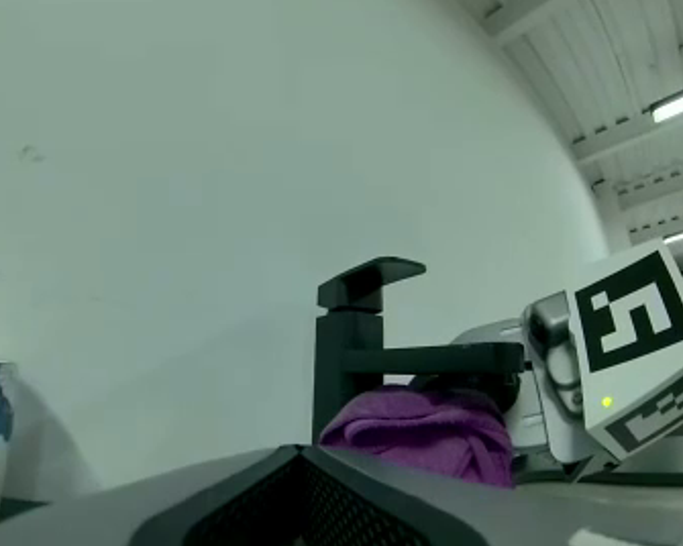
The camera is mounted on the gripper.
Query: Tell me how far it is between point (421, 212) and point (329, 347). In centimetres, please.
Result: 29.3 centimetres.
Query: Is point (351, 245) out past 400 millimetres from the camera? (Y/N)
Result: N.
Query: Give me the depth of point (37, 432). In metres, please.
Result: 0.127 metres.
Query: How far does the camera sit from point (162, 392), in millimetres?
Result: 189 millimetres.
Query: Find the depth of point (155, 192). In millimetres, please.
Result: 223 millimetres.
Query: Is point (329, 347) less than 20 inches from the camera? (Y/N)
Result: Y.
